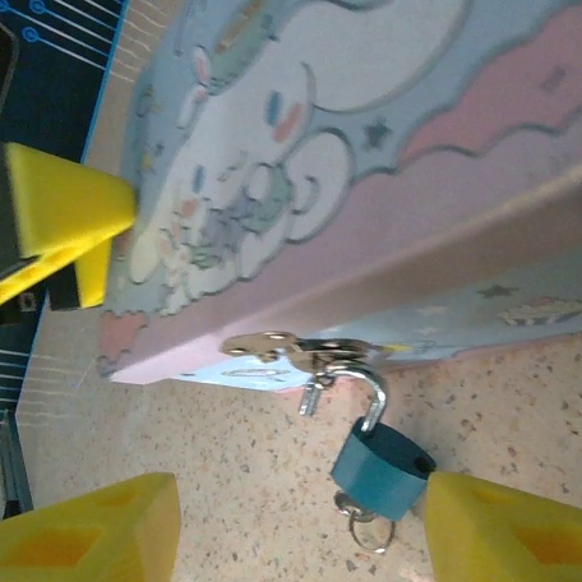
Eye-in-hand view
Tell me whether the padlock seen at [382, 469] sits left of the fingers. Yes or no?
no
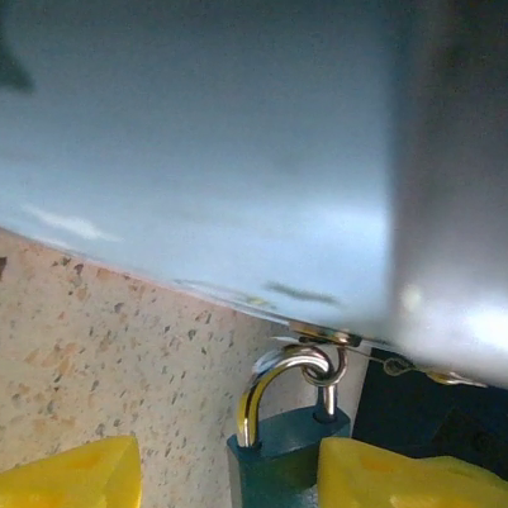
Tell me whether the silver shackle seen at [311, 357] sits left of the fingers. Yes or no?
no
